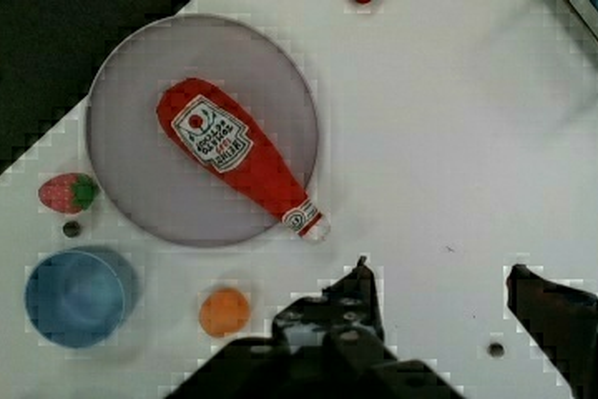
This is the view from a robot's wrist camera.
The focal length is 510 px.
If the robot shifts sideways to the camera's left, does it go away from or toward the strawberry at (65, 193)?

toward

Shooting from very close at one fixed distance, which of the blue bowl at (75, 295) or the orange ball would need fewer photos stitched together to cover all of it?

the orange ball

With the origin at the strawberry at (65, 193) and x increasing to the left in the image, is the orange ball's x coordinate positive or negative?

negative

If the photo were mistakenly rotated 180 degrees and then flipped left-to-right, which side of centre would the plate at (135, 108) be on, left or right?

left

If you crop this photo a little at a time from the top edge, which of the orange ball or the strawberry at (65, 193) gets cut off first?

the strawberry

